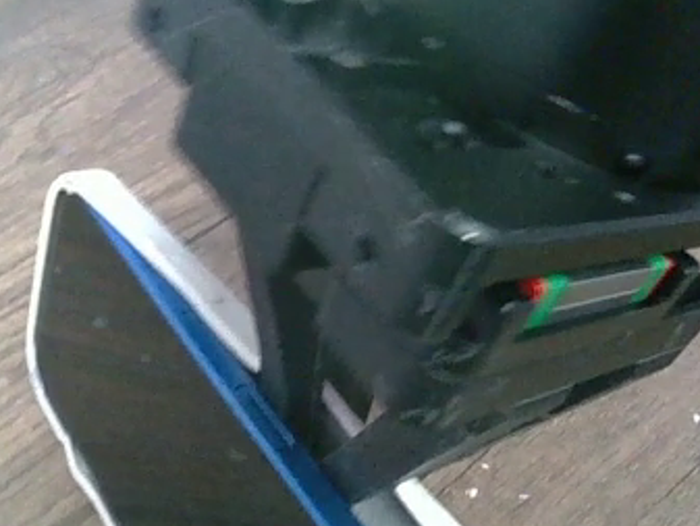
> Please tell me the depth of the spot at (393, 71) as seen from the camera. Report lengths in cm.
Approx. 9.8 cm
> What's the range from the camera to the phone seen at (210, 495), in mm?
Approx. 169 mm
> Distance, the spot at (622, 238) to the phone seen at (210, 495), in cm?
Approx. 11.1 cm
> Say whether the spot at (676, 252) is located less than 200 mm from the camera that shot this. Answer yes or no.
Yes
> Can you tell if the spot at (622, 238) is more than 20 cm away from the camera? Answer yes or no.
No
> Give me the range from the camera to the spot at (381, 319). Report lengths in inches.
Approx. 3.5 in
